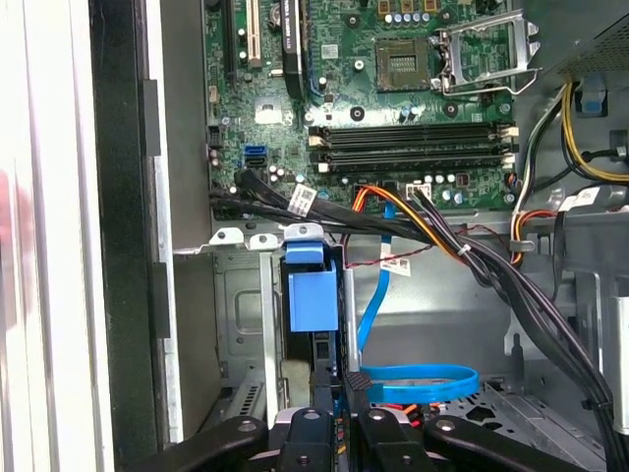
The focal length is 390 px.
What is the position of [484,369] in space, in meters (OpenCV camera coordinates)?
(0.146, 0.109, 0.329)

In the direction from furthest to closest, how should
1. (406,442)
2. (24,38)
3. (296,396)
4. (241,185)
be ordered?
(24,38) → (241,185) → (296,396) → (406,442)

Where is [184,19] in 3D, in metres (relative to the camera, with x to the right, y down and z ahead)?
(-0.086, -0.148, 0.259)

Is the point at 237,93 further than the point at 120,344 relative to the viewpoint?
Yes

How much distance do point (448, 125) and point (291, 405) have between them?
0.238 metres

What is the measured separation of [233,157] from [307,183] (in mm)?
62

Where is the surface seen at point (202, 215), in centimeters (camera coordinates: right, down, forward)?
(-7.8, -1.8, 28.0)

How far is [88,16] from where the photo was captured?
0.155 meters

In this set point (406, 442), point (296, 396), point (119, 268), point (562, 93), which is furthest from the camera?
point (562, 93)

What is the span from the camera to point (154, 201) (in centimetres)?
16.1

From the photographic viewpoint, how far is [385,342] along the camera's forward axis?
0.330 metres

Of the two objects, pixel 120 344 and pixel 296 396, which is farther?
pixel 296 396

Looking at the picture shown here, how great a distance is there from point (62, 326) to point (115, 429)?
22.4 centimetres

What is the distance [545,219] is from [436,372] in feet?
0.460

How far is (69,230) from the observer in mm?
333

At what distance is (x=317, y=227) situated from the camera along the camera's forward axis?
0.561 feet

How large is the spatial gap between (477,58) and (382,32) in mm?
78

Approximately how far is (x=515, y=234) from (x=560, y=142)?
93mm

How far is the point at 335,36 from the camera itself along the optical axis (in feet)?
1.019

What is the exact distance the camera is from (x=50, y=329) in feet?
1.095

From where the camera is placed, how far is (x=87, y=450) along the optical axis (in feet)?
1.096

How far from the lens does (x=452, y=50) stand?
0.303 m

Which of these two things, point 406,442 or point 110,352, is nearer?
point 406,442
